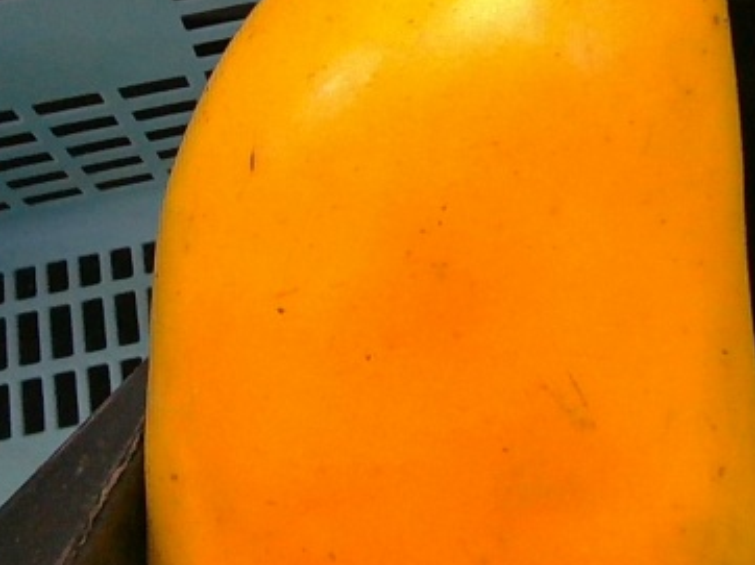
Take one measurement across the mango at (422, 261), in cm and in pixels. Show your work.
Actual size ≈ 5.1 cm
Opposite edges: (157, 261), (745, 261)
Size in pixels = 745 − 157 = 588 px
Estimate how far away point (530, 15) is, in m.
0.065
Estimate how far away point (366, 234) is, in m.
0.063
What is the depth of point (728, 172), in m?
0.071
